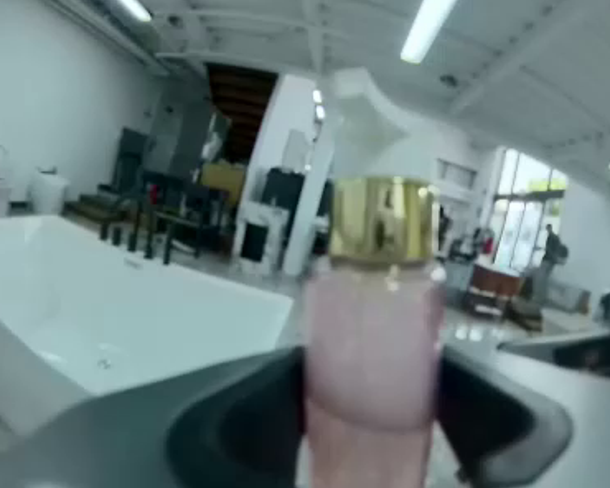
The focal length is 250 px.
Prompt: I want to know how far the surface at x=358, y=28 is from the camera.
A: 6.6 feet B: 11.8 feet C: 21.1 feet D: 37.8 feet
Response: A

Prompt: the camera and the surface at x=515, y=117 more than 3 feet apart?
A: Yes B: No
Response: A

Prompt: camera to the surface at x=480, y=328 distance pls
A: 3.8 feet B: 8.3 feet
Response: B

Prompt: What's the camera's distance to the surface at x=477, y=112?
A: 8.7 feet B: 17.2 feet
Response: A

Prompt: Is the gap between the camera and the surface at x=299, y=192 smaller than 23 feet?
A: Yes B: No
Response: A

Prompt: Does the surface at x=589, y=106 lie farther from the camera than the surface at x=530, y=35?
A: No B: Yes
Response: B

Prompt: What distance is there between the surface at x=515, y=117 and the surface at x=530, y=35?
A: 13.5 feet B: 5.6 feet C: 21.0 feet D: 8.7 feet
Response: B

